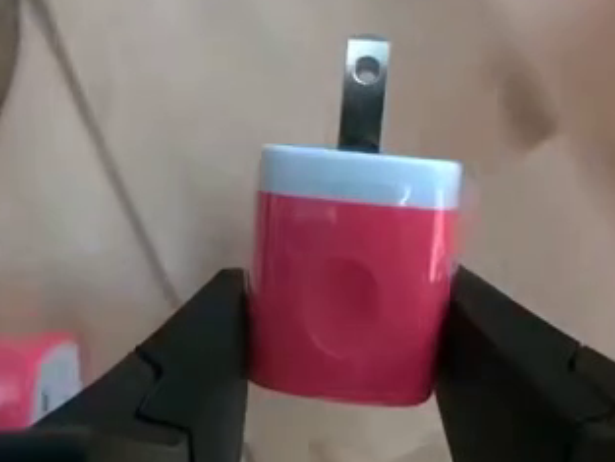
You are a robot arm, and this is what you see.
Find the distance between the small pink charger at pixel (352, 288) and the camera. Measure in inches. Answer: About 3.8 inches.
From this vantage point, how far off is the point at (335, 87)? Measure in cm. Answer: About 14.3 centimeters.
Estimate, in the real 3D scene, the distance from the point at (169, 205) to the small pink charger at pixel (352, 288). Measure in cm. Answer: About 6.0 centimeters.
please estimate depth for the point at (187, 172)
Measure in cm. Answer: About 14.2 centimeters.
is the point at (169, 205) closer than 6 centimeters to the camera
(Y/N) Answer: N.
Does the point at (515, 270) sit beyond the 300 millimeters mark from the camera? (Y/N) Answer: N.
